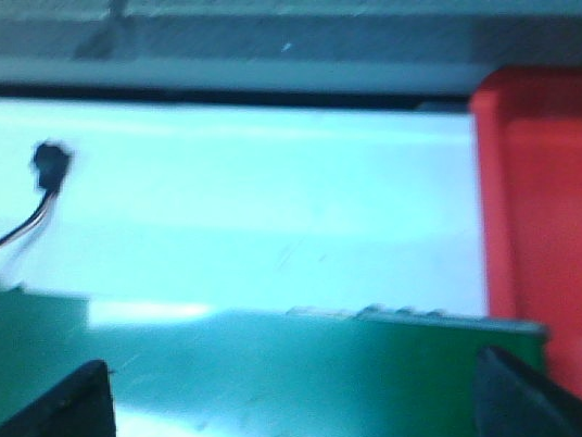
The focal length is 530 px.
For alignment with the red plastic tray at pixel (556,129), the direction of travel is right.
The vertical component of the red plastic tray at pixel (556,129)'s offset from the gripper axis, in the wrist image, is 2.1 centimetres up.
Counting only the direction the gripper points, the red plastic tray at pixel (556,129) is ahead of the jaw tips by 24.8 centimetres.
